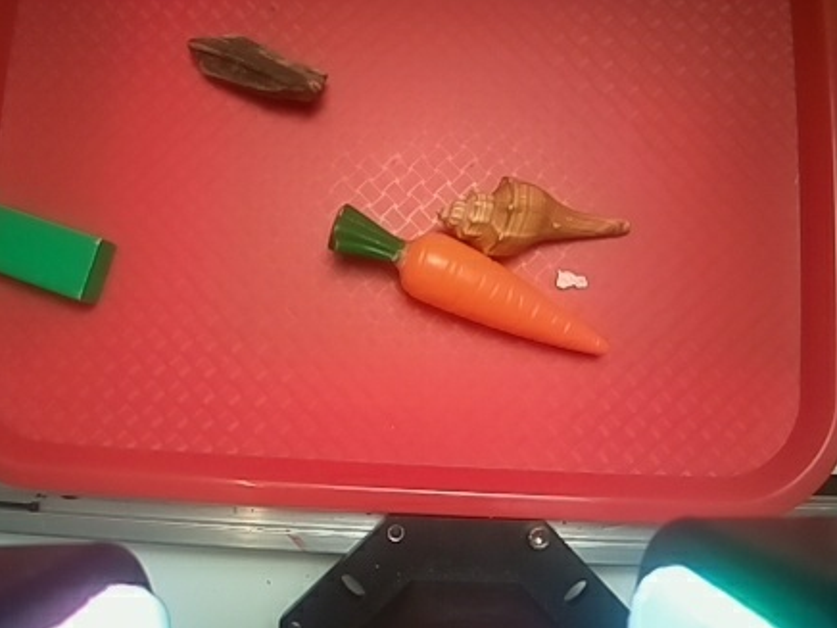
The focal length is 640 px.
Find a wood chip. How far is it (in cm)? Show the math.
Location: (258, 68)
Edges: (188, 42), (320, 95)
Apparent size = sqrt((320 - 188)^2 + (95 - 42)^2) = 142 px
Real size ≈ 6.9 cm
Distance from the camera = focal length * real size / apparent size = 640 * 6.9 / 142 = 31.1 cm
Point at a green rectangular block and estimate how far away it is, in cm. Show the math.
Location: (37, 252)
Edges: (28, 285), (50, 222)
Apparent size = sqrt((50 - 28)^2 + (285 - 222)^2) = 67 px
Real size ≈ 3.1 cm
Distance from the camera = focal length * real size / apparent size = 640 * 3.1 / 67 = 29.6 cm
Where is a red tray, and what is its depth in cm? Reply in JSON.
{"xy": [373, 411], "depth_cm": 28.9}
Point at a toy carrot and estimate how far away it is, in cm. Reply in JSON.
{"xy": [480, 289], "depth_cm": 27.4}
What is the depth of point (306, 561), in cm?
28.6
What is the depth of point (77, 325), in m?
0.295
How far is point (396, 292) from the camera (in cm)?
29.2
